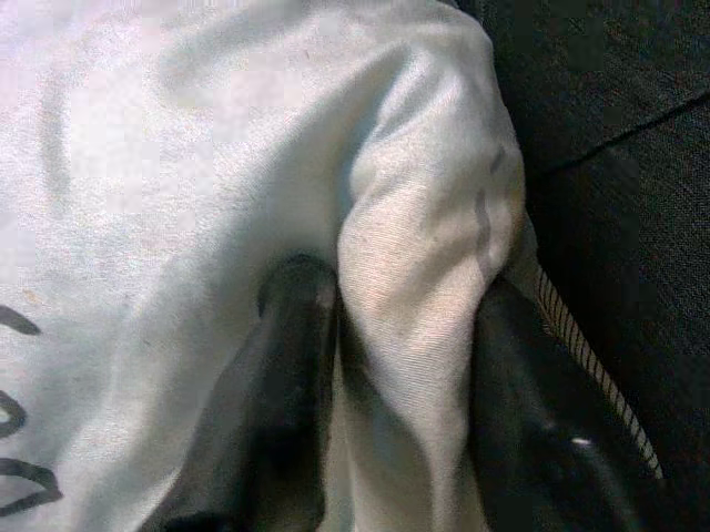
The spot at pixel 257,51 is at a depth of 104 millimeters.
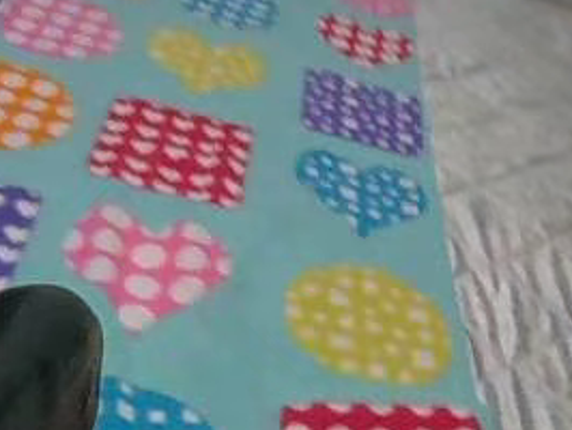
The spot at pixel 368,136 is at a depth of 905 millimeters.
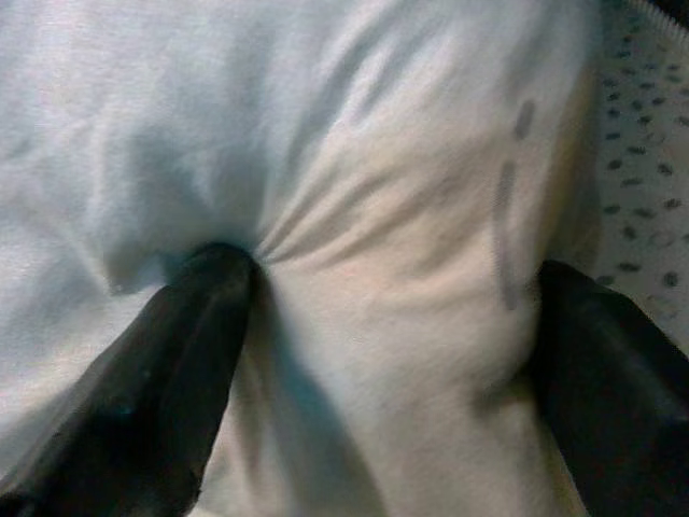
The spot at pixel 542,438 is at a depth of 81 millimeters.
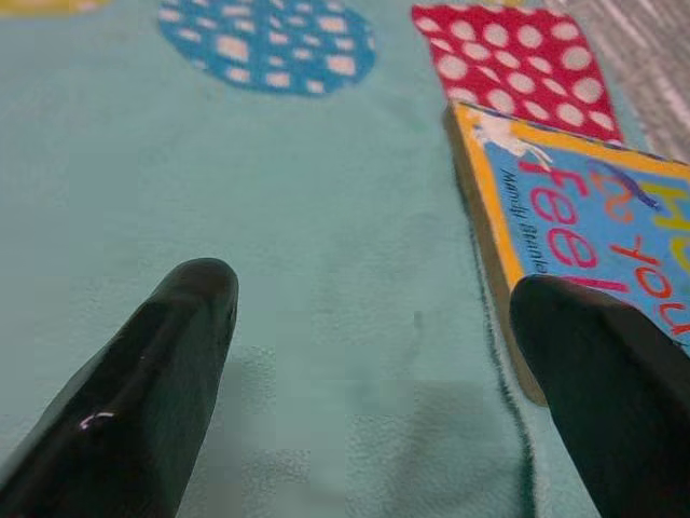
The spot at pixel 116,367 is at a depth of 61 millimeters.
